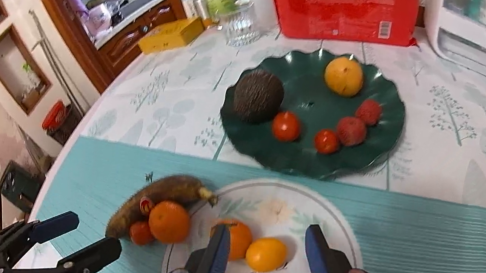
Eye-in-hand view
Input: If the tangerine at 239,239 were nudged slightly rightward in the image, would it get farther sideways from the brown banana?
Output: yes
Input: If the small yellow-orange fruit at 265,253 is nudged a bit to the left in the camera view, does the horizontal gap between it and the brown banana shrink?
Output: yes
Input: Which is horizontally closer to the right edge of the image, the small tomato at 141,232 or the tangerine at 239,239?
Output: the tangerine
